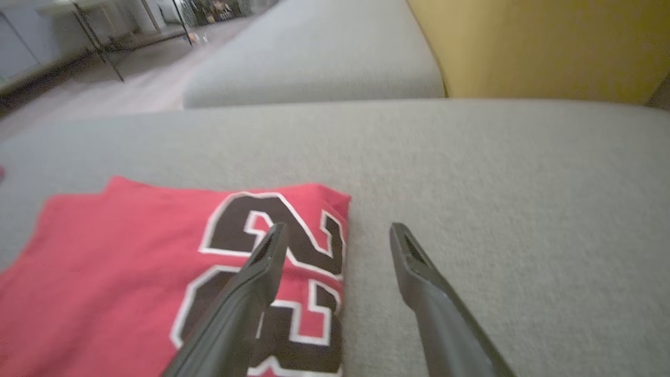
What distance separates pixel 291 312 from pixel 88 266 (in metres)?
0.112

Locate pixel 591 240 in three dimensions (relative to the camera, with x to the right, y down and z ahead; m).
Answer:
(0.168, 0.021, 0.164)

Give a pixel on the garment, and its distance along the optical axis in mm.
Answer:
(130,272), 123 mm

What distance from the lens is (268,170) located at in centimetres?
23.3

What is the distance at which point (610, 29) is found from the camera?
12.90 inches

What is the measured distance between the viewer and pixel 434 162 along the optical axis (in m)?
0.226

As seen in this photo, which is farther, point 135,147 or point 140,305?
point 135,147

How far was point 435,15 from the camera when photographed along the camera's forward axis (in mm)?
632

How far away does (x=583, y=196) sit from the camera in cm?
18.9

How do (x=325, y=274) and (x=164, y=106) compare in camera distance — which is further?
(x=164, y=106)

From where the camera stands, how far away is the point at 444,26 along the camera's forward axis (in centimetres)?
55.5

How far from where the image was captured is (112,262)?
0.421 feet

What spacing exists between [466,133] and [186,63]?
82.95 inches

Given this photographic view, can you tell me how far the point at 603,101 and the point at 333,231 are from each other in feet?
1.763

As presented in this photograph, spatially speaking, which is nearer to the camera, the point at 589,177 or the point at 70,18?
the point at 589,177

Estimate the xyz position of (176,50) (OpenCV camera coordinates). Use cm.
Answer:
(-126.8, -127.0, 200.8)

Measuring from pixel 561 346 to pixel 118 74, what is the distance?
229.8 cm

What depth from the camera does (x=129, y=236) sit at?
13.6 cm
